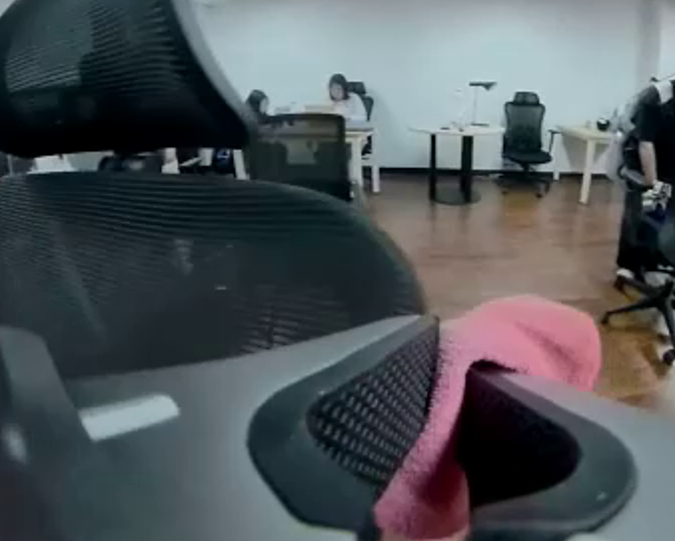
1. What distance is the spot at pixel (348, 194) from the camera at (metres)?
approximately 1.5 m
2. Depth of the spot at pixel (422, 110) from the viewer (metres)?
approximately 3.0 m
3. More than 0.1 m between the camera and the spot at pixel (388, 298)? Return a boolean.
true
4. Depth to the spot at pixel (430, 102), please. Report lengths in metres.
approximately 2.9 m
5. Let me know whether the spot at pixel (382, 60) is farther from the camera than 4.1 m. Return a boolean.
false
